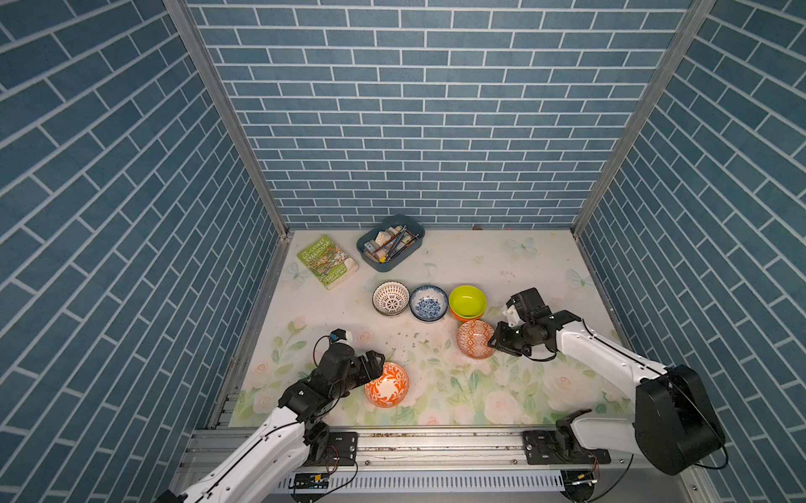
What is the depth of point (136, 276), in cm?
61.5
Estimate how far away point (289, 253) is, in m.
1.167
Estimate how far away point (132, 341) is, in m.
0.604
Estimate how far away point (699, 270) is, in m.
0.730
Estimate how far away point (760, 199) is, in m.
0.603
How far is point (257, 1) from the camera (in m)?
0.716
